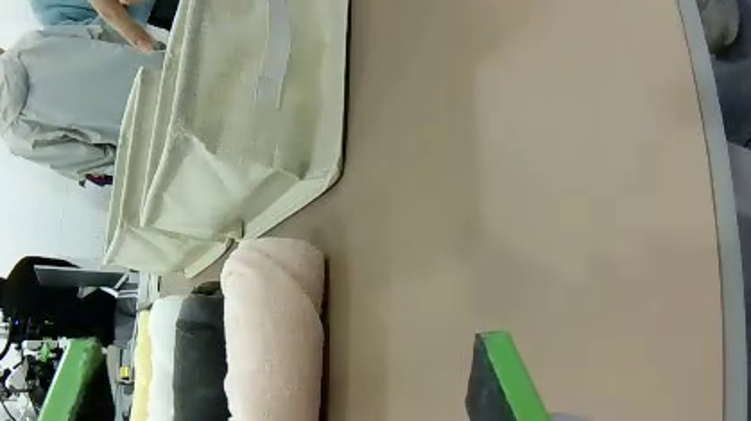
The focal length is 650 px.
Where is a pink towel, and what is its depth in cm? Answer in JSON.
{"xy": [267, 380], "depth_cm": 42.7}
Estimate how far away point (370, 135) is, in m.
0.462
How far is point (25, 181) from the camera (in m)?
4.473
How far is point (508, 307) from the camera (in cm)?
28.9
